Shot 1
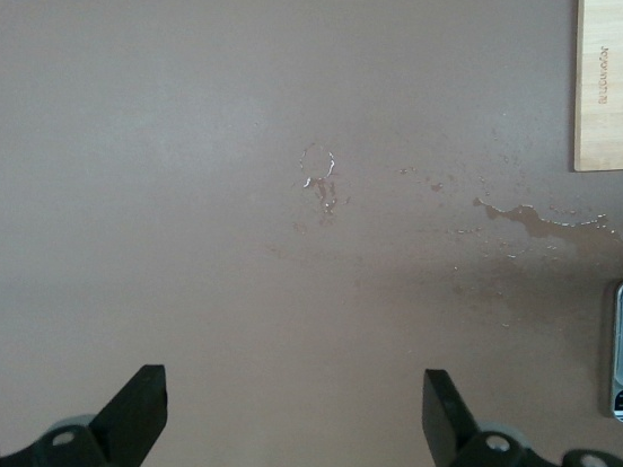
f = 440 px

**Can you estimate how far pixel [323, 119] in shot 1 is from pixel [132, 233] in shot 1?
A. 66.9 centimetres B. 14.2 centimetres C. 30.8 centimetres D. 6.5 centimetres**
C

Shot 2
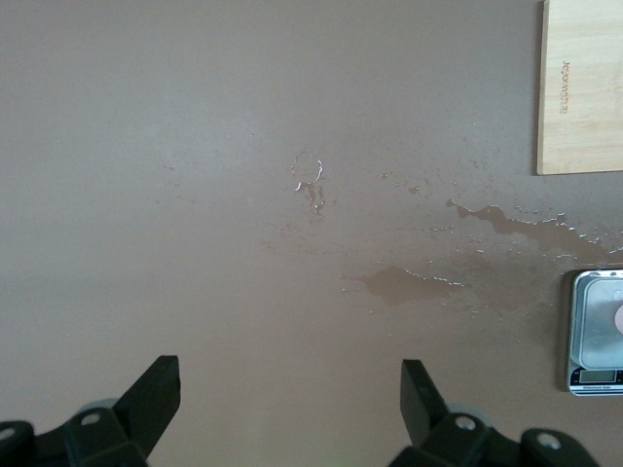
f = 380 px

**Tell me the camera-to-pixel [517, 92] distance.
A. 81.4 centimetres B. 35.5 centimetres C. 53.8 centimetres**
C

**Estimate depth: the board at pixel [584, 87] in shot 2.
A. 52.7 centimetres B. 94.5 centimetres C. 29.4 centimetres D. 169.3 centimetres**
A

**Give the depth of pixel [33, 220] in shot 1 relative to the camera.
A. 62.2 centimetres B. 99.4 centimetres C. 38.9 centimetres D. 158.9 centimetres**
A

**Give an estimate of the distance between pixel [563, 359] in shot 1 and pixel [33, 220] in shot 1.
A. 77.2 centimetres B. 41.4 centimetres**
A

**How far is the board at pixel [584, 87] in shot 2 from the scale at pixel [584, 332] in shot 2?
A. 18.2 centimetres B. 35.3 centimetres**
B

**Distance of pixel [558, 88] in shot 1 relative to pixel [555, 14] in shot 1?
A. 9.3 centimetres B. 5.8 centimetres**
A

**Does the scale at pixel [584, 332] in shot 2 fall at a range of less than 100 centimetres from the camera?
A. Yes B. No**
A

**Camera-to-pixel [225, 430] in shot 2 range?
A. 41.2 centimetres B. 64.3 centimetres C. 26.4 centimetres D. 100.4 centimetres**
B

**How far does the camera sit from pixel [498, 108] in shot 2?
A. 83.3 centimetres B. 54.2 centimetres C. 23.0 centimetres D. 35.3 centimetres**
B

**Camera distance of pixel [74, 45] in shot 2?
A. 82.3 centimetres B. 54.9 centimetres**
B

